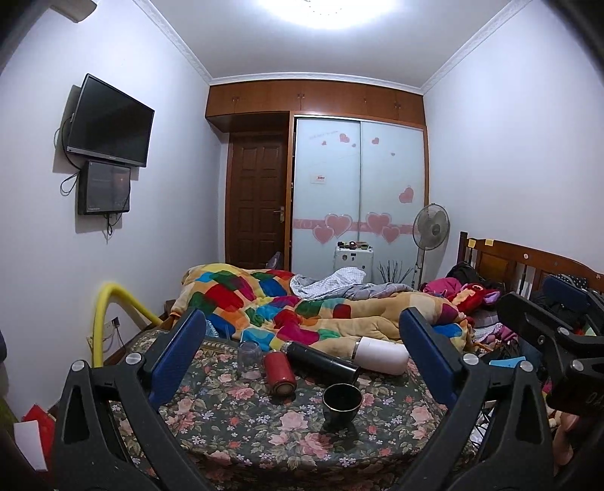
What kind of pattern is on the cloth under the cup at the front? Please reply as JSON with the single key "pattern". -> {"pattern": "floral"}
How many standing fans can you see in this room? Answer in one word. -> One
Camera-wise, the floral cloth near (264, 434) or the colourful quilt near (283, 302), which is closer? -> the floral cloth
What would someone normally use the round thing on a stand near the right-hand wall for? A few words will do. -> Blowing air to cool the room
